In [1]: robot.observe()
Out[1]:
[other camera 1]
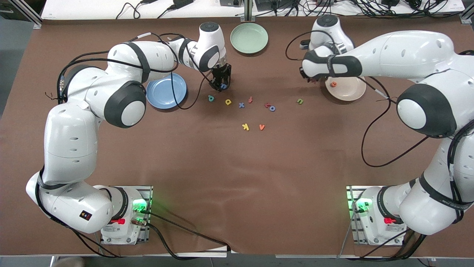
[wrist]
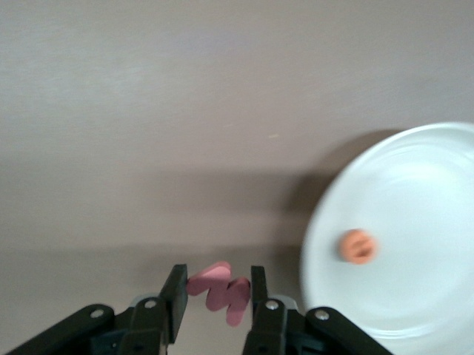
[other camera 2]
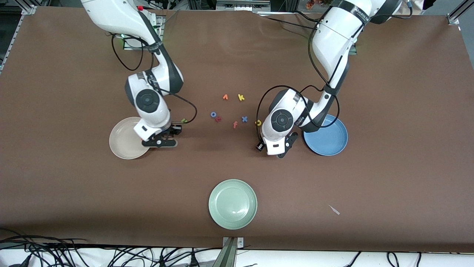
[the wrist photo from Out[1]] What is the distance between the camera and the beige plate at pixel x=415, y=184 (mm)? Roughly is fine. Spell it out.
Two hundred twenty-two millimetres.
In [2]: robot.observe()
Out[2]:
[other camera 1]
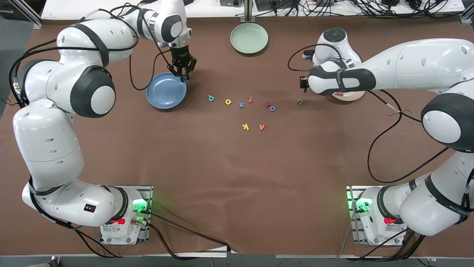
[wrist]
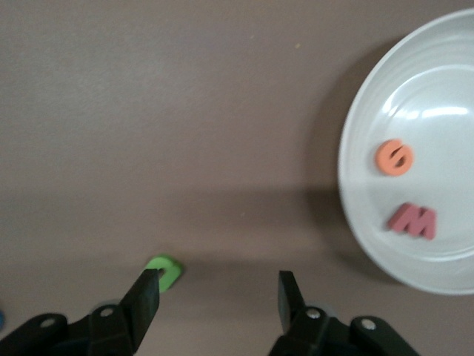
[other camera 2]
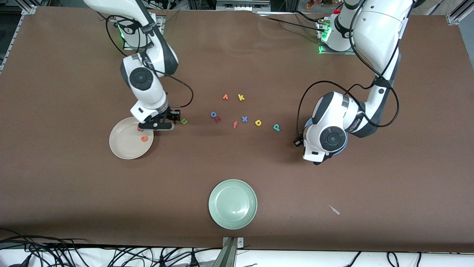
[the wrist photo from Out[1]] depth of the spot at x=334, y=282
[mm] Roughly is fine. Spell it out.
Two hundred twenty-five millimetres.
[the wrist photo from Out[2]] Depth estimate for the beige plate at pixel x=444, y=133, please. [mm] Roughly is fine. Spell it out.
Two hundred seventeen millimetres.
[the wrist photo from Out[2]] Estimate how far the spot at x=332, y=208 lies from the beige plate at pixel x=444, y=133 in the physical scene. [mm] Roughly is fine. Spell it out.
One hundred two millimetres.
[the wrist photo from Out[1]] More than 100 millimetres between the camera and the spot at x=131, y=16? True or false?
True.
